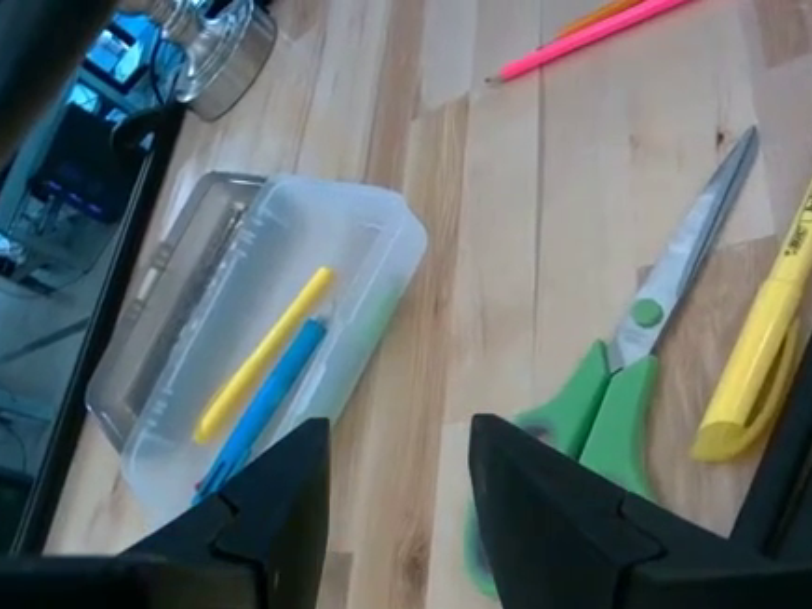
Which side would I find the yellow pen seen at (757, 378) on relative to my fingers, left or right? right
Sighting down the gripper, is the blue pen seen at (267, 393) within 4.9 cm of that line? no
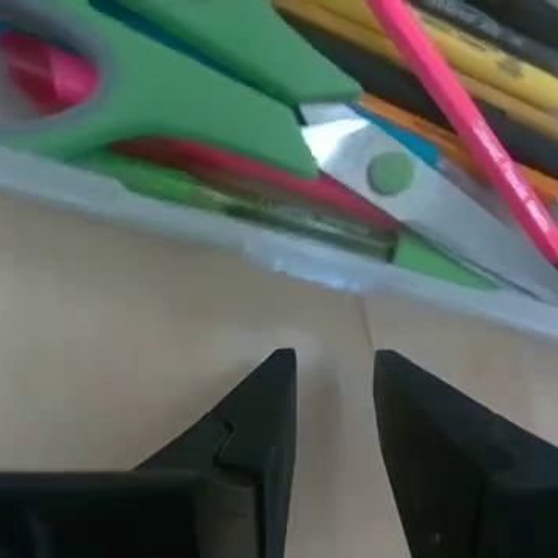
Which side would I find the pink pencil seen at (523, 200) on relative to my fingers, left or right? right
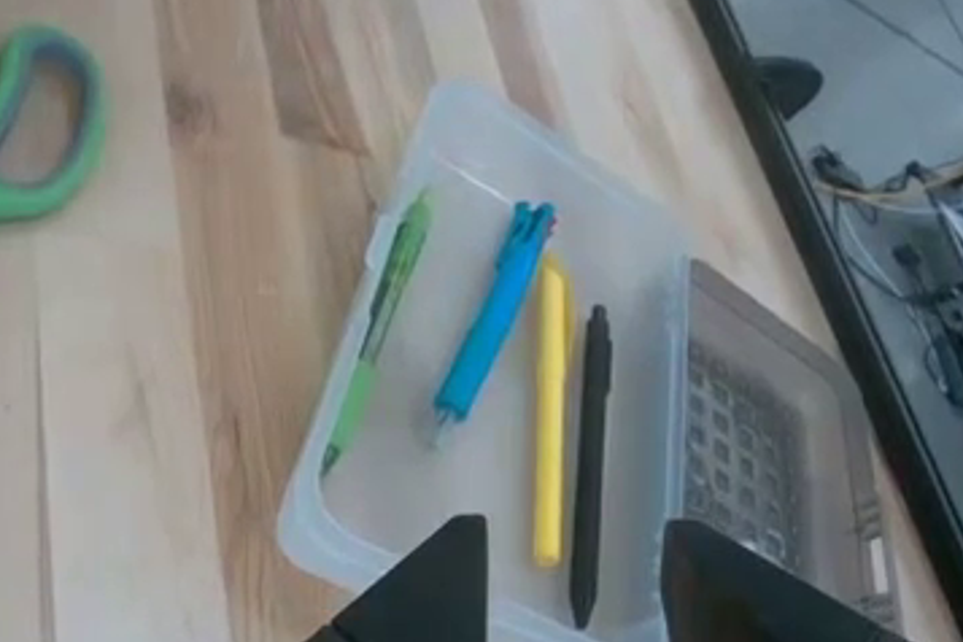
Which side would I find the black pen seen at (597, 343) on relative to my fingers, left or right? right
